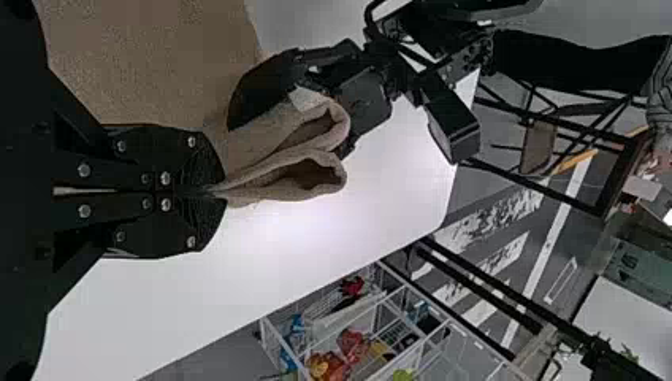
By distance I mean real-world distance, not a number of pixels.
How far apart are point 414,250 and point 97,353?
2.147 metres

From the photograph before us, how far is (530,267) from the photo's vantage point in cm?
480.4

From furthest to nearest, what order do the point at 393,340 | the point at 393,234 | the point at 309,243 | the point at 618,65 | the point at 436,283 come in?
the point at 436,283
the point at 393,340
the point at 618,65
the point at 393,234
the point at 309,243

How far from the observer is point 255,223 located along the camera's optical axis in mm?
459

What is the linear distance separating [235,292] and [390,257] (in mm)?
1857

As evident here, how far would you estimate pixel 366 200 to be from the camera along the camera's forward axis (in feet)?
1.935

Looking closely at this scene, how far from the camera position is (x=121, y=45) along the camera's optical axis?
277 millimetres

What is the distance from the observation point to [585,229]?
6.223 meters

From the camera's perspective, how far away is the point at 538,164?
215.2 centimetres

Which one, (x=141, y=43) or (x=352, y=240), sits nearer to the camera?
(x=141, y=43)

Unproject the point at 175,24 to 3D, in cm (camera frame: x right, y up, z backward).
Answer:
(-14.4, 14.2, -29.5)

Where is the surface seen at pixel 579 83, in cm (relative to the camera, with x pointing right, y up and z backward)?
(116.8, 51.8, -167.3)

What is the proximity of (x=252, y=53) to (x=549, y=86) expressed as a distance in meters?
1.954

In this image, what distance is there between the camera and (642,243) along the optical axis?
24.852ft

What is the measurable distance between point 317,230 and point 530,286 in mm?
5728

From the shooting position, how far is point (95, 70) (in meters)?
0.273

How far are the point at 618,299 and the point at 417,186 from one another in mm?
9393

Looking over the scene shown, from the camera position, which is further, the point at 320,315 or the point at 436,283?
the point at 436,283

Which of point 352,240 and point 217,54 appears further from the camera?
point 352,240

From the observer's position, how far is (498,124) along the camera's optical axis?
2584 mm

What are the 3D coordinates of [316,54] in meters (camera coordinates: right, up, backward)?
(-0.023, 0.122, -0.313)

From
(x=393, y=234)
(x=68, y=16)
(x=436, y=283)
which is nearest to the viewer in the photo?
(x=68, y=16)

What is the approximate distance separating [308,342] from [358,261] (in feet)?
4.030
